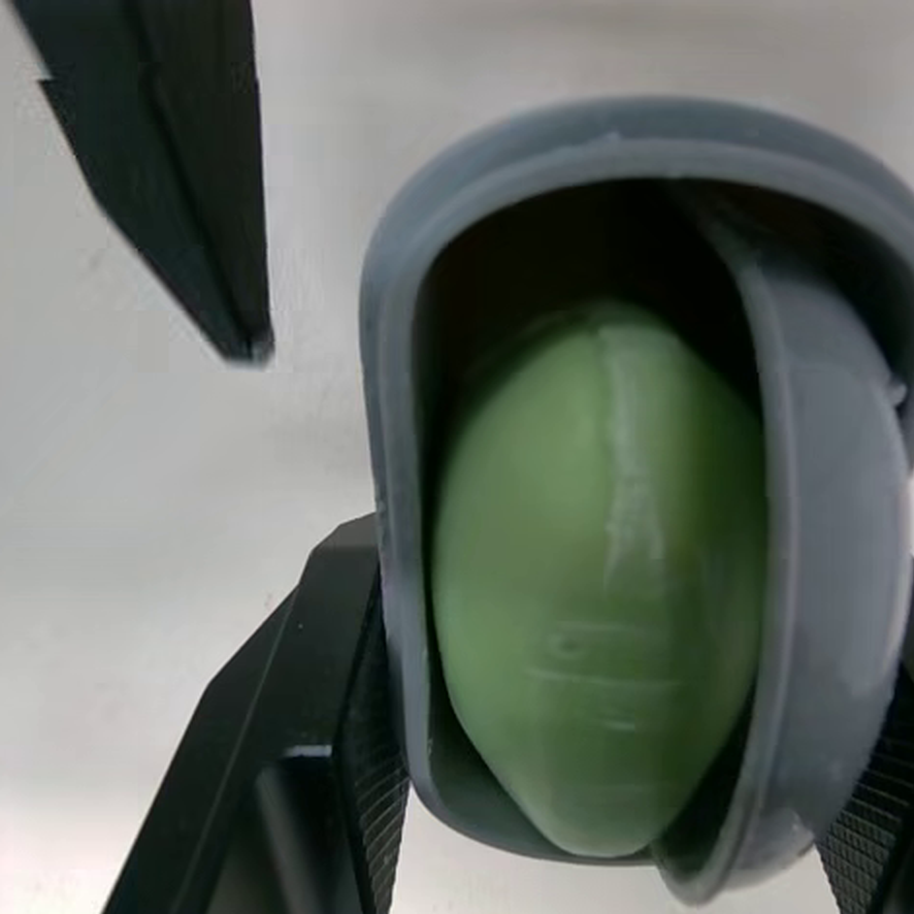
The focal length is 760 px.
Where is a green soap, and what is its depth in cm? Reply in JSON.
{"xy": [598, 602], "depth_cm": 5.3}
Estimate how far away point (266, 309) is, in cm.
6.9
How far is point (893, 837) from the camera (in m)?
0.060
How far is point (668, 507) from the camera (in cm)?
5.2
